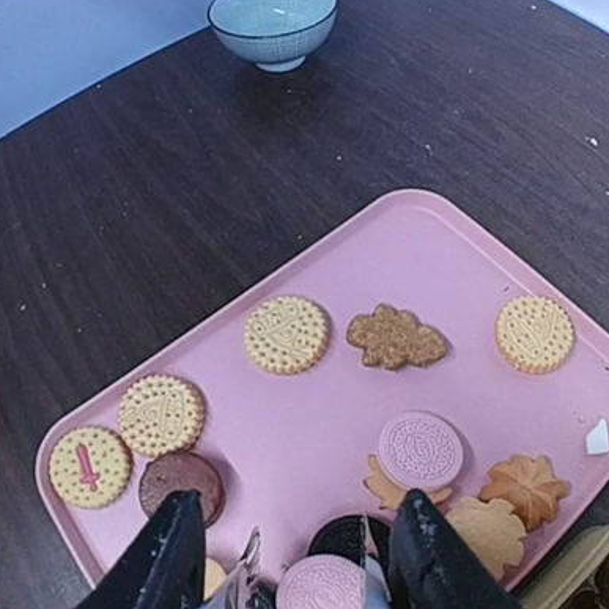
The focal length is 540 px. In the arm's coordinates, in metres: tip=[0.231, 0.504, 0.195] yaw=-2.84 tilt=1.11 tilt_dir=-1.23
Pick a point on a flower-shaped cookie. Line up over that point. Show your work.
Flower-shaped cookie: at (394, 339)
Going straight down, the gripper lands at: (329, 564)
Error right in the image ≈ 0.040 m
Error up in the image ≈ 0.119 m
Image right, in the arm's axes = (cos(yaw), sin(yaw)) = (cos(-2.84), sin(-2.84)) = (-0.955, -0.297)
Image up, in the arm's axes = (-sin(yaw), cos(yaw)) = (0.297, -0.955)
Move = error right × image right + error up × image up = 0.040 × (-0.955, -0.297) + 0.119 × (0.297, -0.955) = (-0.003, -0.126) m
New position = tip + move = (0.231, 0.504) + (-0.003, -0.126) = (0.228, 0.378) m
Distance to move = √((-0.003)² + (-0.126)²) = 0.126 m
Lined up before the move (within 0.02 m)? 0.126 ≥ 0.02, so no
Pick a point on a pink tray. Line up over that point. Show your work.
Pink tray: at (288, 441)
Going straight down, the gripper lands at: (329, 564)
Error right in the image ≈ -0.020 m
Error up in the image ≈ 0.068 m
Image right, in the arm's axes = (cos(yaw), sin(yaw)) = (cos(-2.84), sin(-2.84)) = (-0.955, -0.297)
Image up, in the arm's axes = (-sin(yaw), cos(yaw)) = (0.297, -0.955)
Move = error right × image right + error up × image up = -0.020 × (-0.955, -0.297) + 0.068 × (0.297, -0.955) = (0.039, -0.059) m
New position = tip + move = (0.231, 0.504) + (0.039, -0.059) = (0.270, 0.445) m
Distance to move = √(0.039² + (-0.059)²) = 0.071 m
Lined up before the move (within 0.02 m)? 0.071 ≥ 0.02, so no
